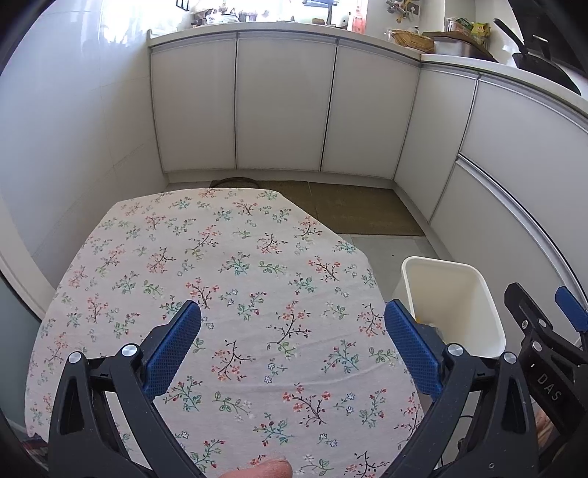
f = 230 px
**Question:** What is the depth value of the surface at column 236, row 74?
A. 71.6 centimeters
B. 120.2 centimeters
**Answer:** A. 71.6 centimeters

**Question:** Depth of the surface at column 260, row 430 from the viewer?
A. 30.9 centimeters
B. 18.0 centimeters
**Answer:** B. 18.0 centimeters

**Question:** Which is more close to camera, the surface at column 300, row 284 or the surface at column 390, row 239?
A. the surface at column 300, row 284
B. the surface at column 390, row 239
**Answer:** A. the surface at column 300, row 284

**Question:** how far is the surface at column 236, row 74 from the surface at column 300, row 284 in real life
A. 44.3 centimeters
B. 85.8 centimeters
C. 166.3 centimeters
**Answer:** B. 85.8 centimeters

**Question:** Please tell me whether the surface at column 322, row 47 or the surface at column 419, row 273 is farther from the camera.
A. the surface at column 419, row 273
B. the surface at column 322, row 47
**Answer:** B. the surface at column 322, row 47

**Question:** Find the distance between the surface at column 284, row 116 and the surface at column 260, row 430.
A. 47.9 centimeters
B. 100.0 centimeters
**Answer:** B. 100.0 centimeters

